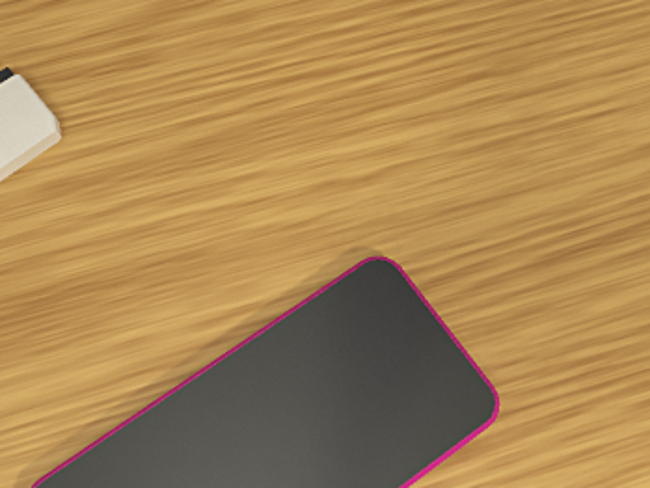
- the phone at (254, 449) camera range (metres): 0.286
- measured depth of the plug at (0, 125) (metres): 0.330
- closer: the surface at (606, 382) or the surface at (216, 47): surface at (606, 382)
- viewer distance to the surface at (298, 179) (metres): 0.332
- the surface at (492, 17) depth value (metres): 0.359
